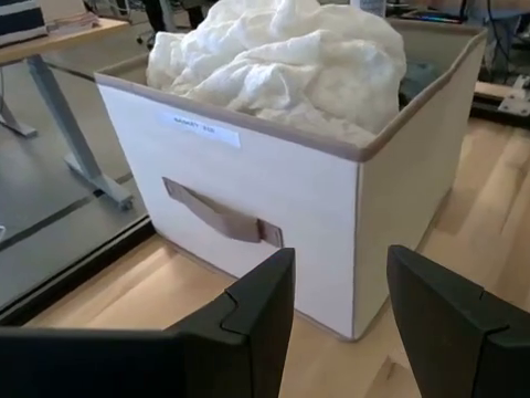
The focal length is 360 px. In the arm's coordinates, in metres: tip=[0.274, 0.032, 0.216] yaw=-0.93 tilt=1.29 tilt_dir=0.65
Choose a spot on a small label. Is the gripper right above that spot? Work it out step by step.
Small label: at (194, 131)
Spot straight below the gripper: below the picture
Gap right in the picture ~ -0.104 m
Gap up in the picture ~ 0.194 m
Picture right, in the arm's axes = (cos(yaw), sin(yaw)) = (cos(-0.93), sin(-0.93)) = (0.598, -0.802)
Picture up, in the arm's axes = (-sin(yaw), cos(yaw)) = (0.802, 0.598)
Move = gap right * picture right + gap up * picture up = -0.104 * (0.598, -0.802) + 0.194 * (0.802, 0.598) = (0.093, 0.199) m
Goal = tip + move = (0.274, 0.032) + (0.093, 0.199) = (0.367, 0.231) m
Length of the move = sqrt(0.093**2 + 0.199**2) = 0.220 m
Lined up (within 0.02 m)? 0.220 >= 0.02, so no
